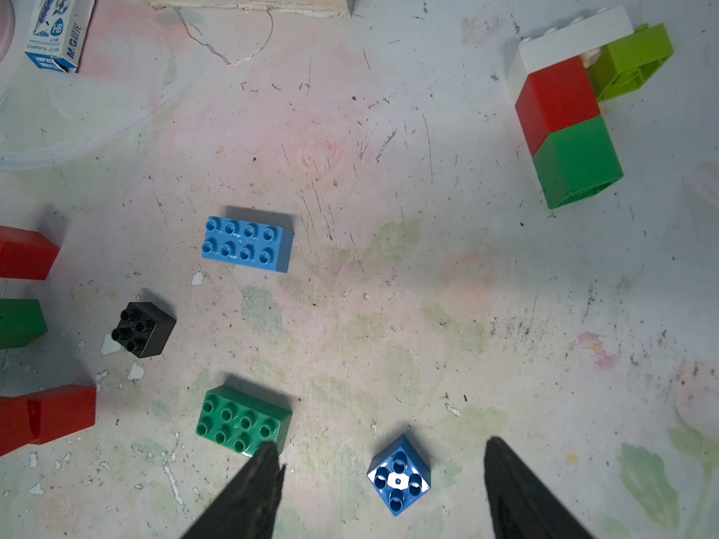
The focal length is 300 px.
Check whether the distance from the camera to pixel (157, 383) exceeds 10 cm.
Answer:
Yes
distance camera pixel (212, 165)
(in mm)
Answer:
280 mm
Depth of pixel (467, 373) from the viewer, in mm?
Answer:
213 mm
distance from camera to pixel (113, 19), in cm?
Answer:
32.3 cm
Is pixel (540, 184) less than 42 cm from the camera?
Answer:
Yes
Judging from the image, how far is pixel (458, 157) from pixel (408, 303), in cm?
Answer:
11.1 cm
